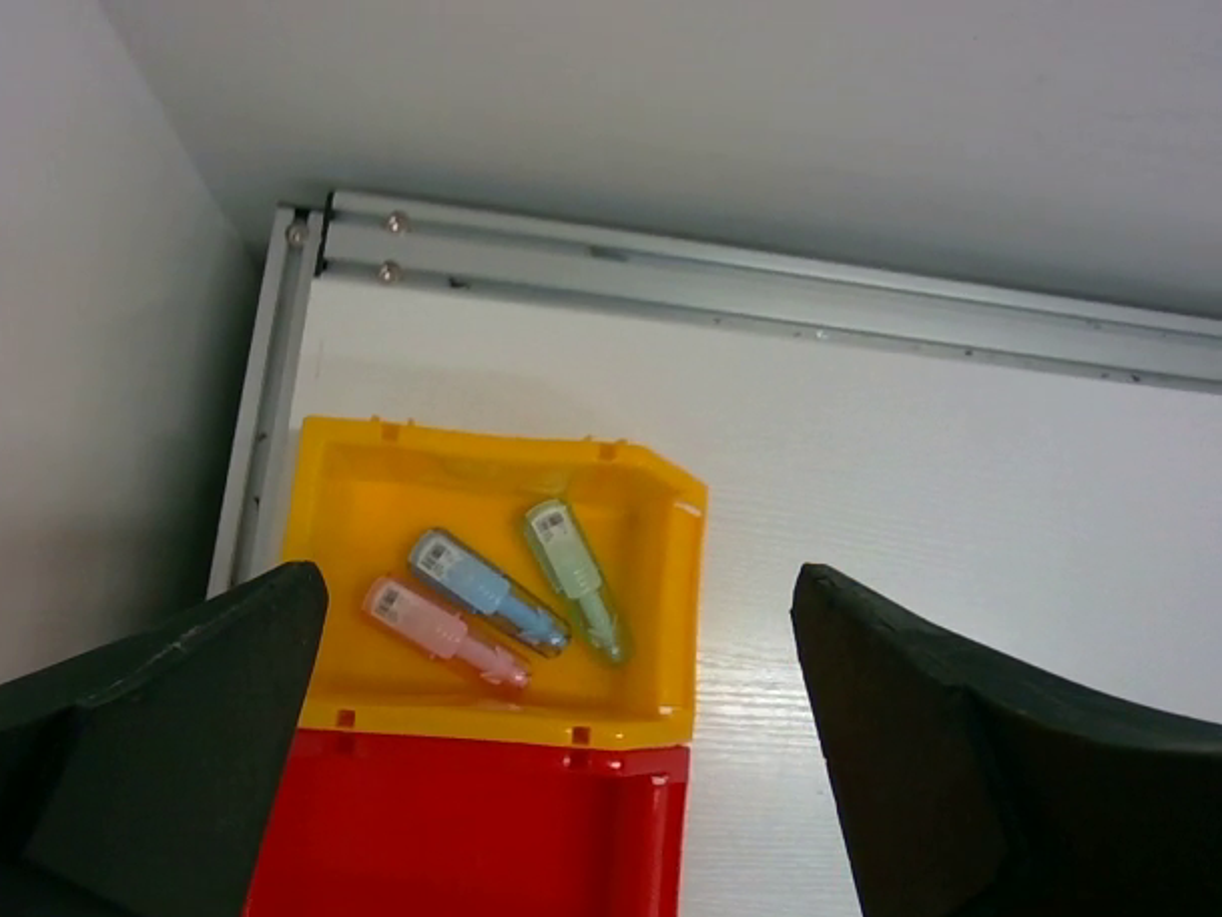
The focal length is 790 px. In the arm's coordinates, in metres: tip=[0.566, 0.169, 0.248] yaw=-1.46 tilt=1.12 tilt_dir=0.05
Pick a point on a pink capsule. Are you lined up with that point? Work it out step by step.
Pink capsule: at (400, 606)
Spot straight below the gripper: (514, 636)
Offset right in the picture ~ -0.051 m
Offset up in the picture ~ 0.013 m
Picture right, in the arm's axes = (cos(yaw), sin(yaw)) = (cos(-1.46), sin(-1.46)) = (0.111, -0.994)
Picture up, in the arm's axes = (-sin(yaw), cos(yaw)) = (0.994, 0.111)
Move = offset right * picture right + offset up * picture up = -0.051 * (0.111, -0.994) + 0.013 * (0.994, 0.111) = (0.007, 0.052) m
New position = tip + move = (0.566, 0.169) + (0.007, 0.052) = (0.573, 0.221) m
Distance to move = sqrt(0.007**2 + 0.052**2) = 0.052 m
Lined up (within 0.02 m)? 0.052 >= 0.02, so no
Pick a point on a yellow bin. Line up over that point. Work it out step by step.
Yellow bin: at (376, 482)
Spot straight below the gripper: (514, 636)
Offset right in the picture ~ -0.067 m
Offset up in the picture ~ 0.074 m
Picture right, in the arm's axes = (cos(yaw), sin(yaw)) = (cos(-1.46), sin(-1.46)) = (0.111, -0.994)
Picture up, in the arm's axes = (-sin(yaw), cos(yaw)) = (0.994, 0.111)
Move = offset right * picture right + offset up * picture up = -0.067 * (0.111, -0.994) + 0.074 * (0.994, 0.111) = (0.066, 0.075) m
New position = tip + move = (0.566, 0.169) + (0.066, 0.075) = (0.632, 0.244) m
Distance to move = sqrt(0.066**2 + 0.075**2) = 0.100 m
Lined up before moving (within 0.02 m)? 0.100 >= 0.02, so no
